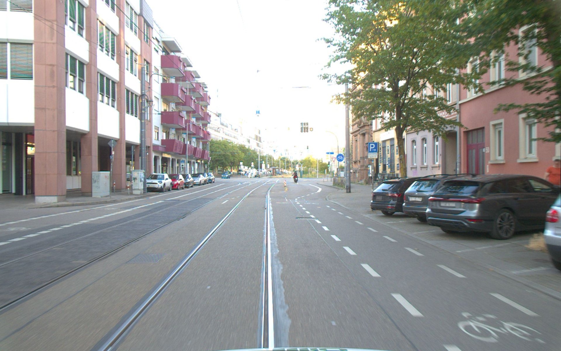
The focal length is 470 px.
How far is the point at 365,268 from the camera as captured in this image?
769cm

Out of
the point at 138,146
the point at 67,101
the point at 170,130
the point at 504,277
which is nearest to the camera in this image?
the point at 504,277

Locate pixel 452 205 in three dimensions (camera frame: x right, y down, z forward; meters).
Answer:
(4.07, 0.77, 11.46)

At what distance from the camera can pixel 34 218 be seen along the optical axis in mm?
16892

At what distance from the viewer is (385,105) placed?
1907 cm

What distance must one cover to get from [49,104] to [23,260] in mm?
18318

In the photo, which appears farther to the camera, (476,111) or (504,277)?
(476,111)

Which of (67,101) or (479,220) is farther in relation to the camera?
(67,101)

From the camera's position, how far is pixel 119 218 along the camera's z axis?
16.5 metres

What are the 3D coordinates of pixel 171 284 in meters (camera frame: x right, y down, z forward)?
(-1.58, 1.48, 6.55)

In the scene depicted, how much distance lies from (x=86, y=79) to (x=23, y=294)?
2593 centimetres

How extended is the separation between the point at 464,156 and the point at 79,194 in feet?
79.2

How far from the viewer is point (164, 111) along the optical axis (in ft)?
160

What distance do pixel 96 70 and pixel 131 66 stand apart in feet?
31.6

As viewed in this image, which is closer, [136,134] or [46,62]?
[46,62]

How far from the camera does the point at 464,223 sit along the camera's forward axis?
11.1 m

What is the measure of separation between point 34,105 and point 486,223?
2269 centimetres

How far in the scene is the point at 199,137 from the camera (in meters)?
67.6

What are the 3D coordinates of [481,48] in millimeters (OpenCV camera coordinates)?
(4152, -2492, 9974)

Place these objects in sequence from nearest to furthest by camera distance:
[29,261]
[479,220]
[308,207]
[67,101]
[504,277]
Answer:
1. [504,277]
2. [29,261]
3. [479,220]
4. [308,207]
5. [67,101]

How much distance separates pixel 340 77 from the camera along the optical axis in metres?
19.0

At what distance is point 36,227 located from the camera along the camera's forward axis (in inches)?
552

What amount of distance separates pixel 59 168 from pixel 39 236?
14.0m
